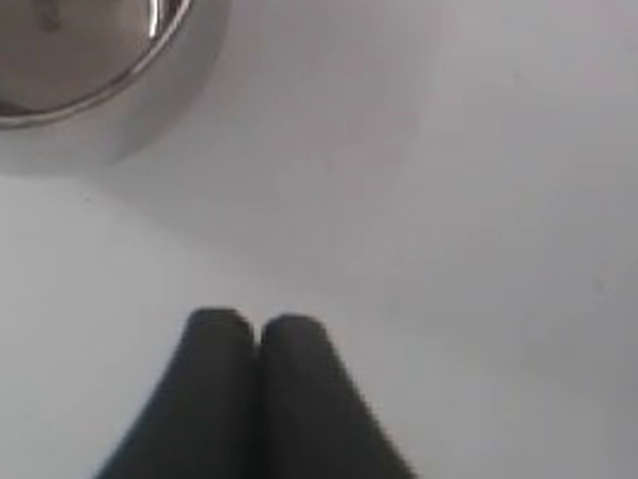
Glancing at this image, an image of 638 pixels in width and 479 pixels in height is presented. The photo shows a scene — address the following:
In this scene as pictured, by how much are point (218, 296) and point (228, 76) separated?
53mm

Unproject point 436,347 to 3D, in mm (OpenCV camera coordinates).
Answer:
(27, 25, 283)

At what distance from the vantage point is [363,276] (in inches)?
11.14

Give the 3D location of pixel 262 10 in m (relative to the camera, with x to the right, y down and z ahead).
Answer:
(-0.014, -0.056, 0.288)

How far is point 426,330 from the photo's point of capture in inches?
11.14

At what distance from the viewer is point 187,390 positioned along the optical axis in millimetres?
102

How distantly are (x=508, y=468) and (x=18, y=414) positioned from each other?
11.3 cm

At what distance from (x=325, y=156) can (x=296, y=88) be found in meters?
0.018

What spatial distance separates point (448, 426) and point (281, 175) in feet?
0.229

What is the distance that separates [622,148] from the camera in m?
0.292

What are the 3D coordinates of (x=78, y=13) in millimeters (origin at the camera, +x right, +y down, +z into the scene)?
(-56, -52, 271)

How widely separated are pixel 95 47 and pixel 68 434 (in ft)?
0.291

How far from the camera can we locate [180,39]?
21.3 centimetres

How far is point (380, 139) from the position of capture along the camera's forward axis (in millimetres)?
287

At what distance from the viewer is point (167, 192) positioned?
0.281m

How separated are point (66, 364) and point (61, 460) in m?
0.021

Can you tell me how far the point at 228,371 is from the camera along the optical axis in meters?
0.106

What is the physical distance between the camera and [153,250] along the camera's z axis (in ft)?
0.916
